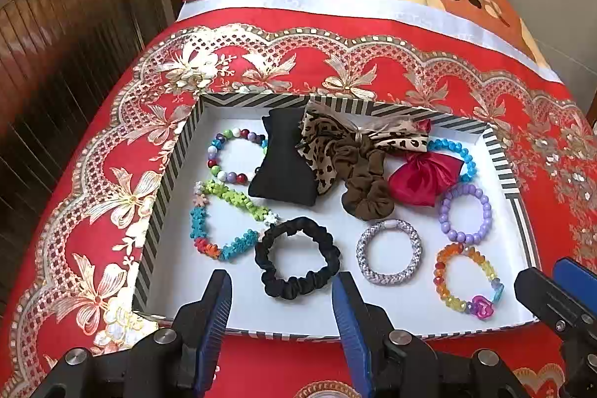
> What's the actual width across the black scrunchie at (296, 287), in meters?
Roughly 0.06 meters.
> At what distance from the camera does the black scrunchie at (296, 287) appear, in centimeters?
Roughly 22 centimeters.
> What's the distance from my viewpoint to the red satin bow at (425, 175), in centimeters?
Roughly 26 centimeters.
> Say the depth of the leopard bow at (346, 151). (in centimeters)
Roughly 26 centimeters.
